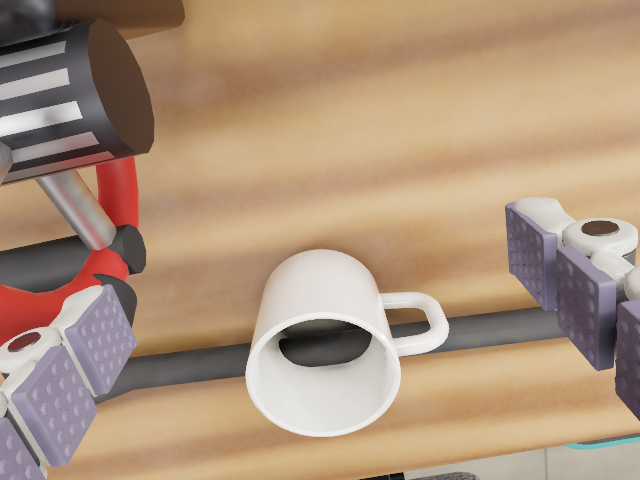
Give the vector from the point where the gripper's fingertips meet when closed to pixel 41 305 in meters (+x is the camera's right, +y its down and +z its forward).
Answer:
(-0.081, 0.009, 0.001)

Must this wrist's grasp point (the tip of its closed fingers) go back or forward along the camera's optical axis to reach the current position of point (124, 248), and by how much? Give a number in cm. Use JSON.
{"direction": "forward", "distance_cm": 5.7}

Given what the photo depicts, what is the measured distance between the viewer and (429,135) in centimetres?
32.3

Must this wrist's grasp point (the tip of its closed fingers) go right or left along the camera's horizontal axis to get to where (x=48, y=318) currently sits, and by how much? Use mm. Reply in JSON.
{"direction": "left", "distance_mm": 80}

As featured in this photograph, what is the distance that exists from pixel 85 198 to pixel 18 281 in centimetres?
5.3

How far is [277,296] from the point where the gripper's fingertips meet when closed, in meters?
0.162

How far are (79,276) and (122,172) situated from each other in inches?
2.36

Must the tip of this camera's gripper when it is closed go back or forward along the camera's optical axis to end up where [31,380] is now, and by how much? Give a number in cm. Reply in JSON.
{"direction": "back", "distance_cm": 4.0}

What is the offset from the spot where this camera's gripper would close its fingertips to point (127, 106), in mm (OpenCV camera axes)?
(-61, -55, 15)

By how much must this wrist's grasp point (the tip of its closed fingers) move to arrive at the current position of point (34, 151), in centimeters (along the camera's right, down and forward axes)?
(-8.6, -3.8, 0.5)

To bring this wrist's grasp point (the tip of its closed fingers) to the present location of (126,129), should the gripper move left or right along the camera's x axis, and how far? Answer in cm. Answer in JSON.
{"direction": "left", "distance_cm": 5.9}

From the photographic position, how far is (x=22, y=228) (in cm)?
34.5

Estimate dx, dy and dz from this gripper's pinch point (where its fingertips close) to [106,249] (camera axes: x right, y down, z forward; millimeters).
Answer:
(-86, -7, 56)

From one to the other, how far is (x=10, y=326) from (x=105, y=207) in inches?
3.70

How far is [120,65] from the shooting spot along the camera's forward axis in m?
0.165

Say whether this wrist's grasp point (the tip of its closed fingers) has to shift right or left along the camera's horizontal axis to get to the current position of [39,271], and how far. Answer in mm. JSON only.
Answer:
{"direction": "left", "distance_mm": 115}

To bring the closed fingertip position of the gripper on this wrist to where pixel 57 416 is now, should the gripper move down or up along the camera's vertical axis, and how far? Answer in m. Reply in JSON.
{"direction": "down", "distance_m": 0.030}

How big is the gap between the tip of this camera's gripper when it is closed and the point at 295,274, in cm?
17.3

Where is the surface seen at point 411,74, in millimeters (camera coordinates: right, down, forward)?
(57, -102, 308)

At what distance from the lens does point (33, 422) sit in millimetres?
108
